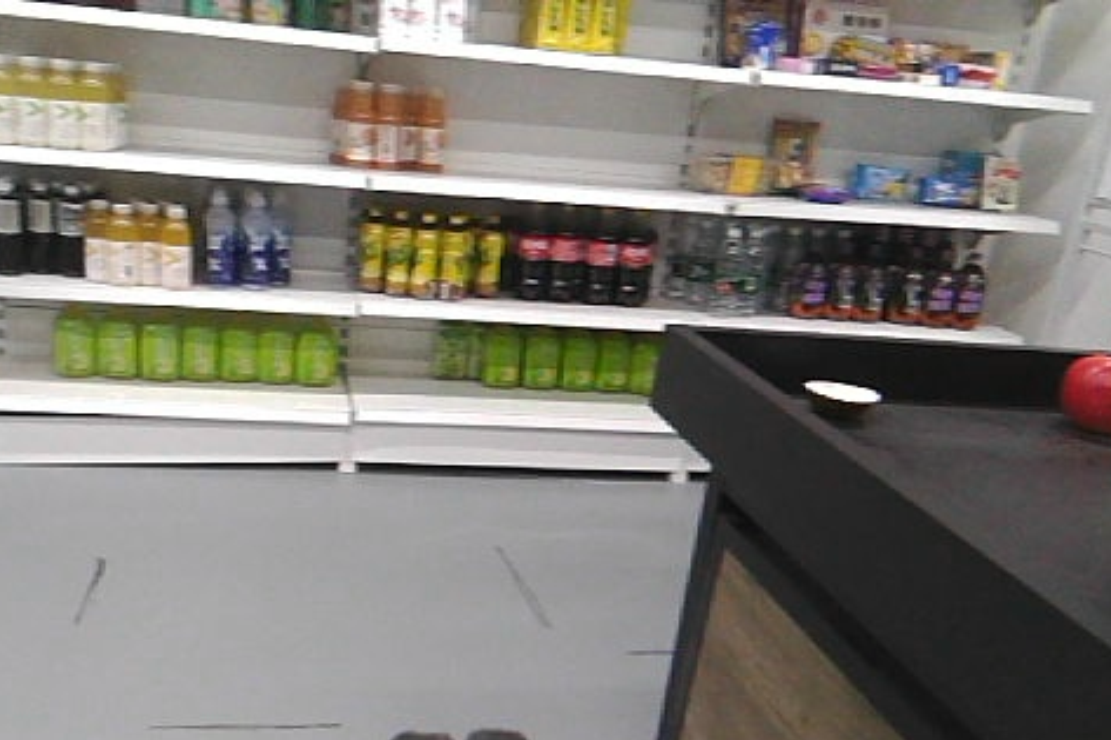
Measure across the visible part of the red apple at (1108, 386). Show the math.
Physical span ≈ 8.7 cm
Opposite edges: (1108, 355), (1108, 433)
Span in pixels = 433 - 355 = 78 px
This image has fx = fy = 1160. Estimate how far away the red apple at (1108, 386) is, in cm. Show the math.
Distance from the camera = focal length * physical span / span in pixels = 1160 * 8.7 / 78 = 129.4 cm
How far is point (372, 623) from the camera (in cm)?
224.7
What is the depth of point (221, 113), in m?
3.008
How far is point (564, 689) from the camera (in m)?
2.075
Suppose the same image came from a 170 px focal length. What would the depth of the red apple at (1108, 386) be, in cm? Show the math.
Distance from the camera = focal length * physical span / span in pixels = 170 * 8.7 / 78 = 19.0 cm
